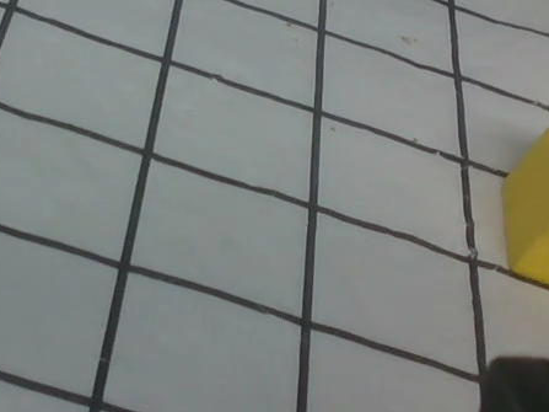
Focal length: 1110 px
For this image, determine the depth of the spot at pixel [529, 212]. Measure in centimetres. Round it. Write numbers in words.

Thirty-two centimetres

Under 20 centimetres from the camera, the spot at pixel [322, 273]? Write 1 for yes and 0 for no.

0

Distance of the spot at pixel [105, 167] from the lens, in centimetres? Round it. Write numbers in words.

Twenty-nine centimetres

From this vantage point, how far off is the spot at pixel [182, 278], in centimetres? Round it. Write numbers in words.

Twenty-seven centimetres

